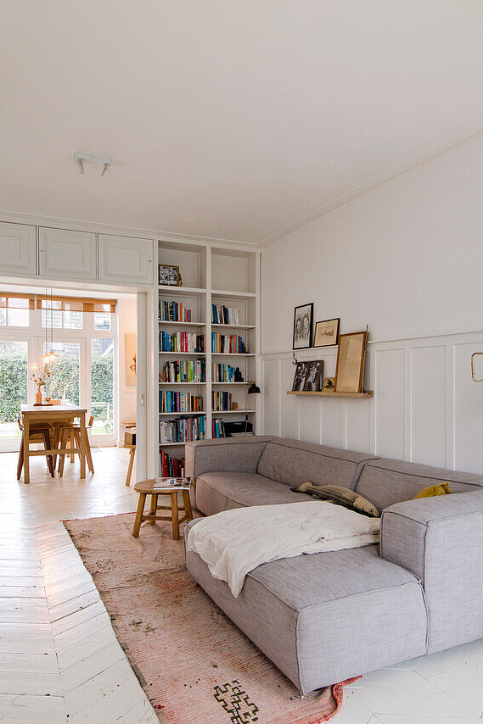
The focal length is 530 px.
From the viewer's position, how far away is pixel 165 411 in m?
5.42

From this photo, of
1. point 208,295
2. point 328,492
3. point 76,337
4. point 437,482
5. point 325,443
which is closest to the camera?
point 437,482

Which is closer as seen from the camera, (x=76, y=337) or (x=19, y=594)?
(x=19, y=594)

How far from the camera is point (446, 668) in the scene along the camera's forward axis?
213 centimetres

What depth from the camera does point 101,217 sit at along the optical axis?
16.2 feet

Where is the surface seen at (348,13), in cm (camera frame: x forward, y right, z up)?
(221, 43, 139)

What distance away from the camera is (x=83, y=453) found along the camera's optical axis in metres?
7.07

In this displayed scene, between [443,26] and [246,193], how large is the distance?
218 centimetres

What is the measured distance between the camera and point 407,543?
2.19 metres

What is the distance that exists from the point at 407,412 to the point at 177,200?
250cm

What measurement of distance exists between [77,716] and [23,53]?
2.77 metres

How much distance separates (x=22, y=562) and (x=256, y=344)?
319 centimetres

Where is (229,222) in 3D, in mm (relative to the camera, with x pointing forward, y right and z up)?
(5043, -104, 1281)

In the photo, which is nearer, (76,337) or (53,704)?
(53,704)

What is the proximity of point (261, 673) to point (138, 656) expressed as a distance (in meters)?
0.54

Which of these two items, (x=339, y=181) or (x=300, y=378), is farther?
(x=300, y=378)

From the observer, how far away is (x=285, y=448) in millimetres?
4534

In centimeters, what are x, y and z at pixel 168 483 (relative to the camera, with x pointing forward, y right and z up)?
(412, -56, -95)

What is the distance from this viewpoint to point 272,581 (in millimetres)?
2161

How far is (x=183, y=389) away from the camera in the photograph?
575 centimetres

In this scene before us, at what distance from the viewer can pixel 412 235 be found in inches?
143

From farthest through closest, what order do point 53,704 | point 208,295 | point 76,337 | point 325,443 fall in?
point 76,337, point 208,295, point 325,443, point 53,704

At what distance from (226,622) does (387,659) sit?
868mm
